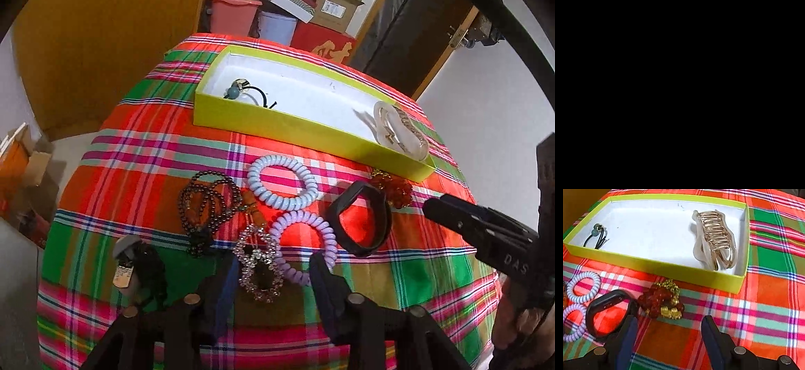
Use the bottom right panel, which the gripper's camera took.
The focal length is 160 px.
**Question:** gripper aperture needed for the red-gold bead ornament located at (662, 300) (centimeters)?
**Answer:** 4.2 cm

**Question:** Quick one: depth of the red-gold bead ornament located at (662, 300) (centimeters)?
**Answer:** 16.1 cm

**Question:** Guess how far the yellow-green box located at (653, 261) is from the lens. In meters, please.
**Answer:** 0.172 m

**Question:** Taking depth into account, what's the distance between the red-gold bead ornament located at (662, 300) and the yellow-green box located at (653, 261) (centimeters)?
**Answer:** 4.2 cm

